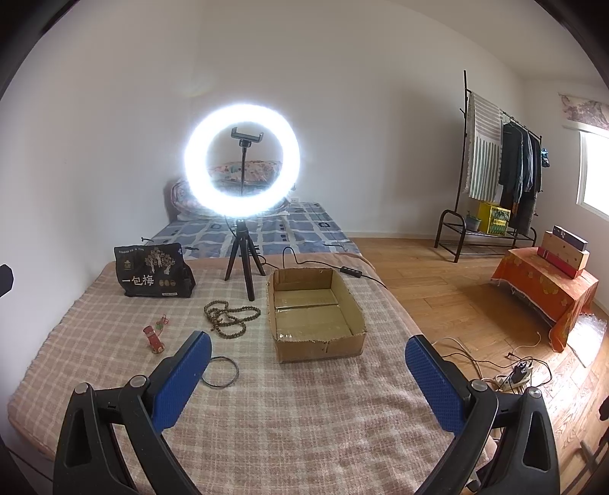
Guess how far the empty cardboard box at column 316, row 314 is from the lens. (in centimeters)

53.2 centimeters

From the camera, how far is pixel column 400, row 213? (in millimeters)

1999 millimeters

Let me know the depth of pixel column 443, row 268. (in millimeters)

1553 millimeters

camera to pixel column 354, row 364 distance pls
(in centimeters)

40.4 centimeters

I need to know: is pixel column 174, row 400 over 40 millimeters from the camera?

yes

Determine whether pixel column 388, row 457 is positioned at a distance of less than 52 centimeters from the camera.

yes

